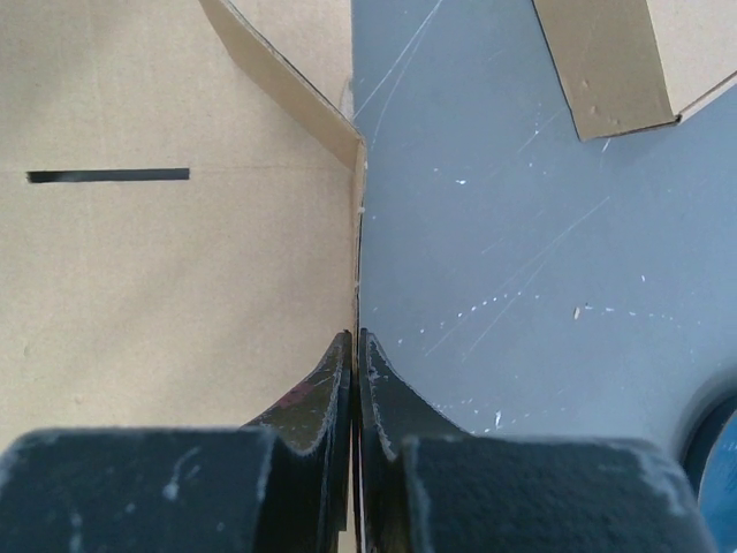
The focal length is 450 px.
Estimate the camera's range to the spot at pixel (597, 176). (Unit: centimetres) 31.5 centimetres
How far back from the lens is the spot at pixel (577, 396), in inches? 13.2 inches
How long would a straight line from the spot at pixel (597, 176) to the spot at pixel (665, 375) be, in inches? 7.4 inches
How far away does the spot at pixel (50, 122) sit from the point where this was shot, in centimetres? 16.0 centimetres
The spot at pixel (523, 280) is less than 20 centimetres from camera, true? no
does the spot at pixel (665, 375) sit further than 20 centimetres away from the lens yes
